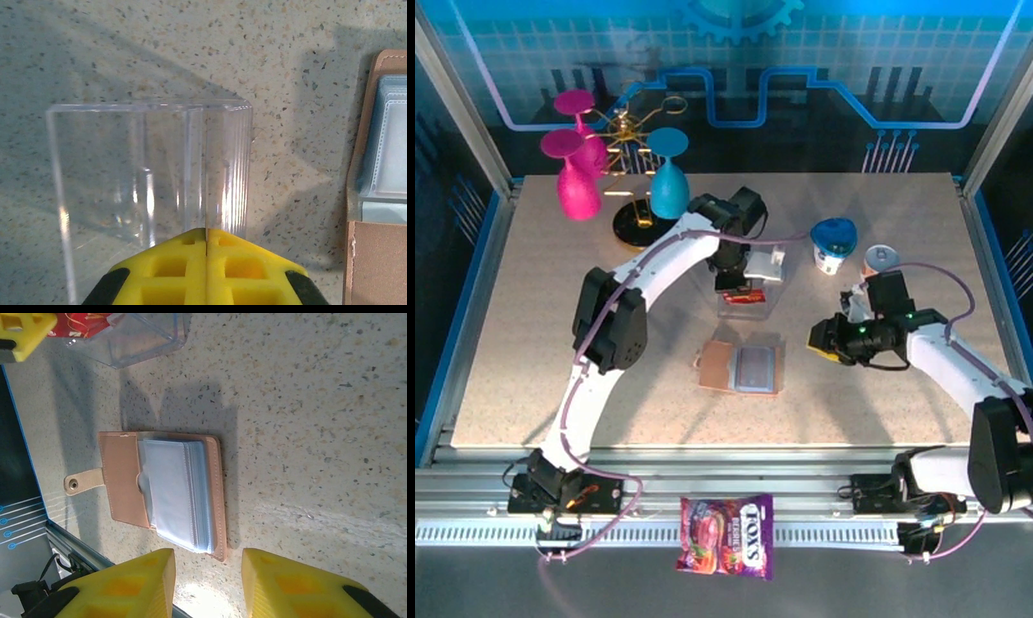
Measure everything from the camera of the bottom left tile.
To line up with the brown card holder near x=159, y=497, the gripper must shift left.
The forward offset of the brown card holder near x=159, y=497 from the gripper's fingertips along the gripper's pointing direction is 12.5 centimetres.
